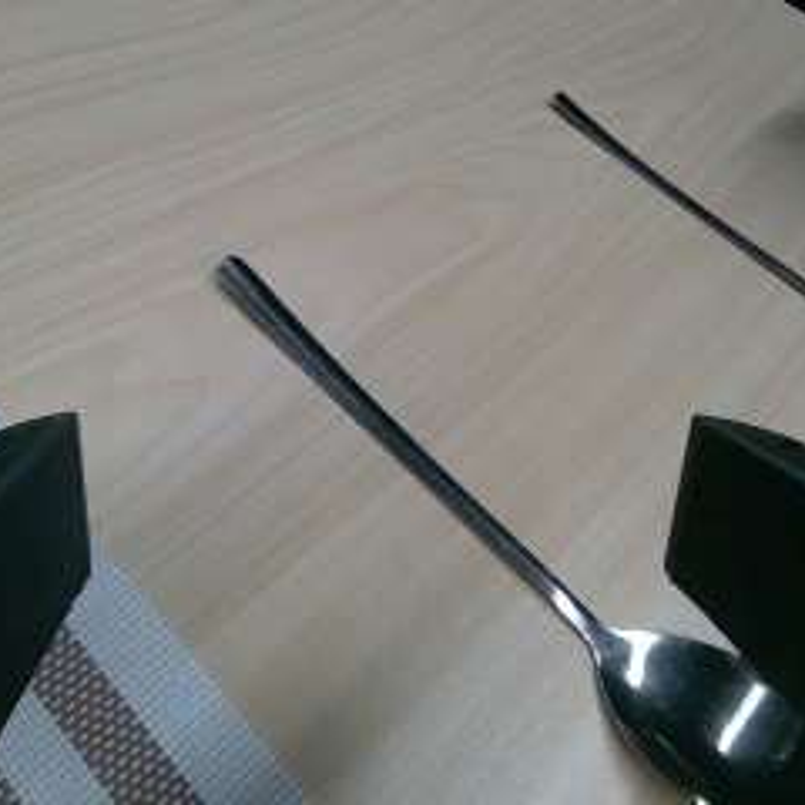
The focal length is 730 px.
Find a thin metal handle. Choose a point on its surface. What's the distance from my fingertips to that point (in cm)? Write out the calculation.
Where the fingertips would meet: at (377, 451), depth ≈ 11.4 cm
Thin metal handle: at (259, 300), depth ≈ 19.8 cm
Forward = object depth - fingertip depth = 19.8 - 11.4 = 8.4 cm
Right of the fingertips ≈ -2.5 cm
Down from the fingertips ≈ -3.5 cm
Total distance = √(forward² + right² + down²) = √(8.4² + (-2.5)² + (-3.5)²) = 9.4 cm
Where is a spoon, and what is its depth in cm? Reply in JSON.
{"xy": [716, 732], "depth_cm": 14.7}
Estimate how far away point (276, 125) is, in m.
0.25
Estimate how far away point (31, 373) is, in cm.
17.2
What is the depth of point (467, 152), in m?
0.26
